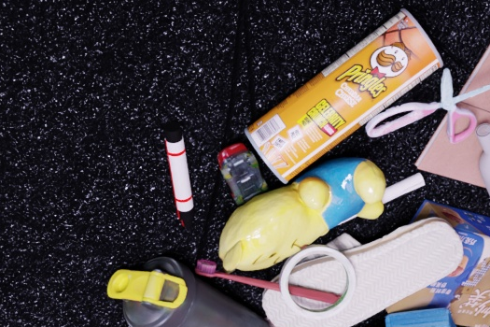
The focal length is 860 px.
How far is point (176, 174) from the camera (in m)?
0.95
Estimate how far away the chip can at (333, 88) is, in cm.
93.4
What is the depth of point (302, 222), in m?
0.96
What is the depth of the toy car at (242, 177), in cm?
97.1
